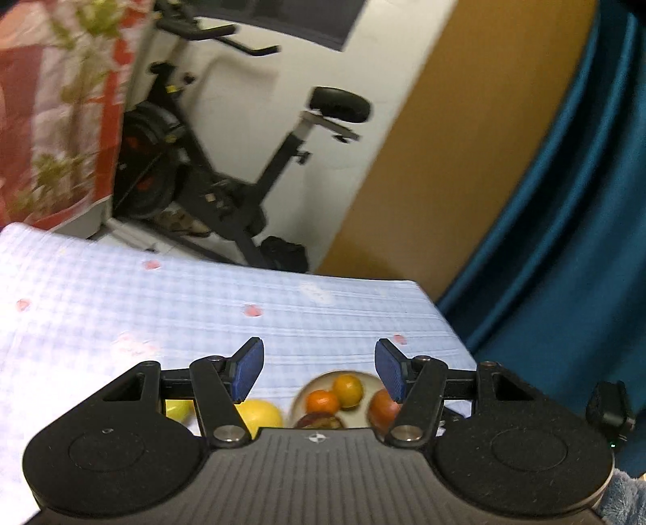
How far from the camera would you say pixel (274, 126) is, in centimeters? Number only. 117.4
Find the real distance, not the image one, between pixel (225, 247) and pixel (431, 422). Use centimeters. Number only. 136.2
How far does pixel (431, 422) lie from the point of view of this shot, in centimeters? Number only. 6.3
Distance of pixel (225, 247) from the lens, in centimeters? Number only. 133.9
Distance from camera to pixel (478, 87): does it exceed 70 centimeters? no
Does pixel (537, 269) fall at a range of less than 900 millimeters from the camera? yes
